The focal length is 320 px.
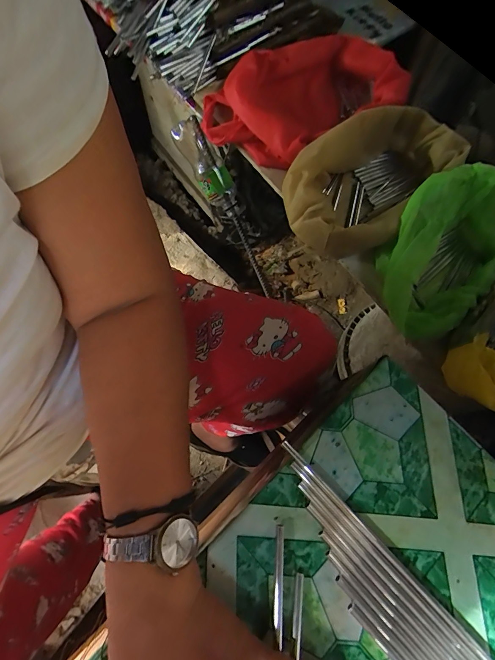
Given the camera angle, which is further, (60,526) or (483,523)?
(60,526)

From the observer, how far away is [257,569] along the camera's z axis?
0.798 ft

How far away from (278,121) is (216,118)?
108 millimetres

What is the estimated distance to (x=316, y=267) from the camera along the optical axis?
0.876m

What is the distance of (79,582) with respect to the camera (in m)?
0.548

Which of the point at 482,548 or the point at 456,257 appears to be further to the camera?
the point at 456,257

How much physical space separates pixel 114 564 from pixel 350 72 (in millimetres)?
712

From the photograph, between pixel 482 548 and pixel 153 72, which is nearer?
pixel 482 548

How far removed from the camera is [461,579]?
0.809ft

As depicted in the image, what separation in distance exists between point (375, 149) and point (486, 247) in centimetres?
23.4

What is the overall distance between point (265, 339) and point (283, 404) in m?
0.085

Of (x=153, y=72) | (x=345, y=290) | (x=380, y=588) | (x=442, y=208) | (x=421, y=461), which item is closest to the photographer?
(x=380, y=588)

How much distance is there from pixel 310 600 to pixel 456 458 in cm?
16.3

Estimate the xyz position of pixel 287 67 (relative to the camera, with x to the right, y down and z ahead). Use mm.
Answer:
(70, -459, 563)

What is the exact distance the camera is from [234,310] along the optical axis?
0.366 m

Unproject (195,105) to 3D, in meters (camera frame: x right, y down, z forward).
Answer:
(-0.090, -0.388, 0.556)

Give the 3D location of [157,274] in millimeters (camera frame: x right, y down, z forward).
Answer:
(-72, -44, 256)

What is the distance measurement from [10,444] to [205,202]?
2.710 ft

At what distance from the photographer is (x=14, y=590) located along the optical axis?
0.432 metres

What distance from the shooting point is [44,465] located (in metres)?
0.321

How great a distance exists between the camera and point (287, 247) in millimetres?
958

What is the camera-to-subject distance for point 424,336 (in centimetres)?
43.7

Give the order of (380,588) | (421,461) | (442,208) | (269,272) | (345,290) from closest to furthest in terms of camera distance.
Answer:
(380,588) < (421,461) < (442,208) < (345,290) < (269,272)
